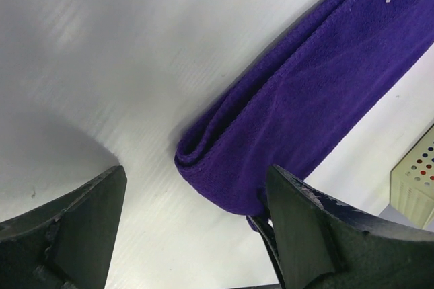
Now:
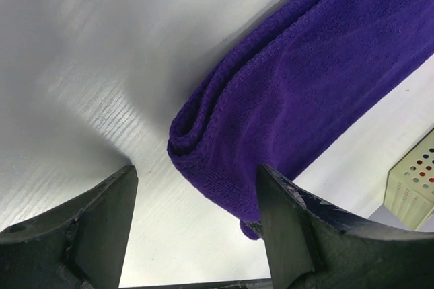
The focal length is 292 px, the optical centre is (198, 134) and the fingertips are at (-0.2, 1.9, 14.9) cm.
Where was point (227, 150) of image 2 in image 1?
[235, 164]
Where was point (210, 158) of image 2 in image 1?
[215, 170]
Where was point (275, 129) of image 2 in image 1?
[278, 141]
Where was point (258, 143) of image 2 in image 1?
[263, 155]
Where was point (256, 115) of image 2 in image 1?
[261, 135]
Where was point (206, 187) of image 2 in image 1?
[213, 195]
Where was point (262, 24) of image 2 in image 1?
[260, 62]
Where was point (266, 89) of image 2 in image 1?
[268, 114]
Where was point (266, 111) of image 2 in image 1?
[268, 129]
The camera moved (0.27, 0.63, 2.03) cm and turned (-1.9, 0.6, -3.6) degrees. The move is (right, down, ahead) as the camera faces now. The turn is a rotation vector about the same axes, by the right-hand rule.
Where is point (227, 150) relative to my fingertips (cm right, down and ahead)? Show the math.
In image 1: (235, 164)
Lens distortion: small
Corrected for the turn = (235, 164) rotated by (1.9, -0.6, 3.6) degrees = (230, 156)
Parallax in y = 156 − 150 = 6 px, too small to triangulate
Depth by eye ≈ 16.4 cm
Right of the camera = (x − centre x) × depth / focal length = (227 − 198) × 16.4 / 292 = 1.6 cm
Down from the camera = (y − centre y) × depth / focal length = (150 − 134) × 16.4 / 292 = 0.9 cm
Offset = (right, down, depth) − fingertips = (1.6, 0.9, 16.4) − (-0.2, 1.9, 14.9) = (1.8, -1.0, 1.5) cm
Would closing now pinch that exact spot? no
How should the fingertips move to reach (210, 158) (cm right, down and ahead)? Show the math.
In image 1: (215, 170)
Lens distortion: small
Corrected for the turn = (215, 170) rotated by (1.9, -0.6, 3.6) degrees = (210, 161)
Parallax in y = 161 − 158 = 3 px, too small to triangulate
Depth by eye ≈ 15.5 cm
Right of the camera = (x − centre x) × depth / focal length = (210 − 198) × 15.5 / 292 = 0.6 cm
Down from the camera = (y − centre y) × depth / focal length = (158 − 134) × 15.5 / 292 = 1.3 cm
Offset = (right, down, depth) − fingertips = (0.6, 1.3, 15.5) − (-0.2, 1.9, 14.9) = (0.8, -0.6, 0.6) cm
Would closing now pinch that exact spot? maybe
